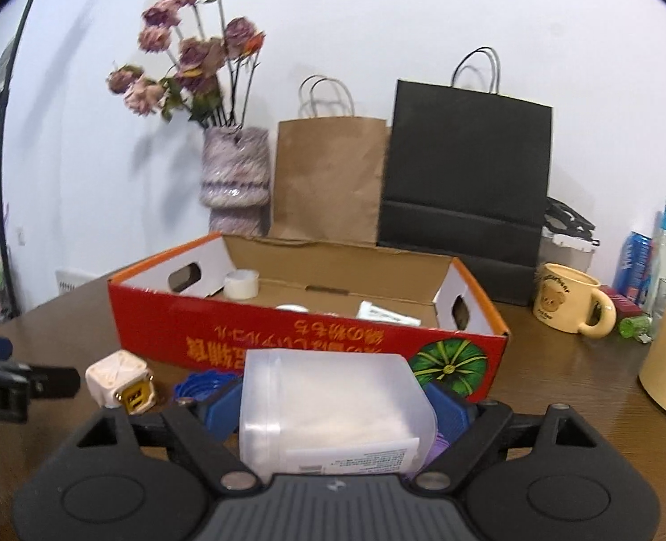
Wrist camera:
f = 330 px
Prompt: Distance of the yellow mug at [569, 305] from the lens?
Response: 14.7 in

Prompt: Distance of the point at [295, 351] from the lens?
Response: 5.8 in

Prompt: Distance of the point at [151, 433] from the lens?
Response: 2.9 in

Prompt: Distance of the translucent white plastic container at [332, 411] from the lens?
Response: 4.4 in

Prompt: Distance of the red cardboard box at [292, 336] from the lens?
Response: 8.8 in

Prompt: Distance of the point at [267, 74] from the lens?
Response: 23.4 in

